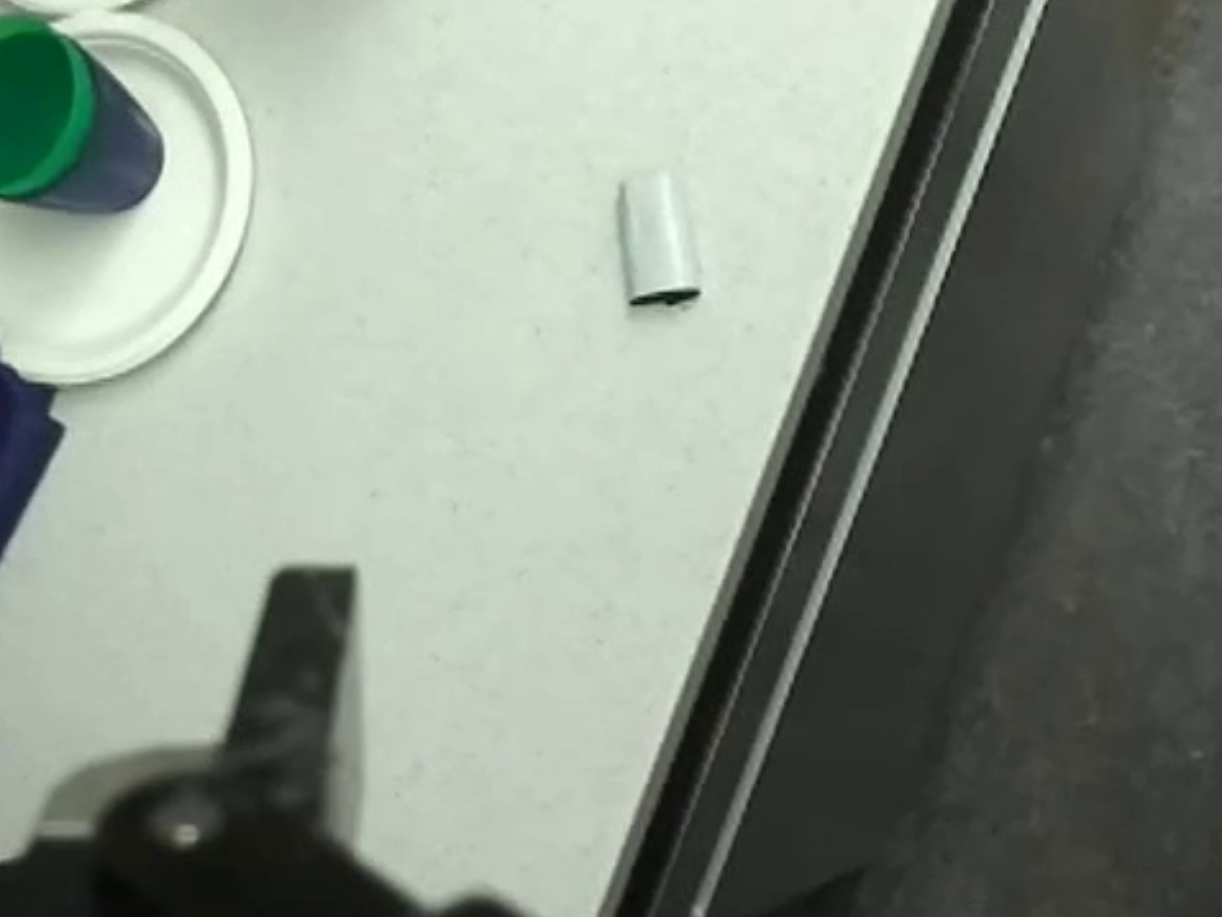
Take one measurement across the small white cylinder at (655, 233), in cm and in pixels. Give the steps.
Real size: about 5.5 cm
Endpoints: (649, 171), (664, 306)
Size in the image = sqrt((664 - 649)^2 + (306 - 171)^2) = 136 px
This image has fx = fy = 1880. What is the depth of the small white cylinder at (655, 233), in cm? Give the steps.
Depth = focal length * real size / size in the image = 1880 * 5.5 / 136 = 76.0 cm
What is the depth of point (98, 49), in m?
0.857
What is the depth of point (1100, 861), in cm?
140.8
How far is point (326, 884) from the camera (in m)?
0.107
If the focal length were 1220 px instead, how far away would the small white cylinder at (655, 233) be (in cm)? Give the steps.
Depth = focal length * real size / size in the image = 1220 * 5.5 / 136 = 49.3 cm
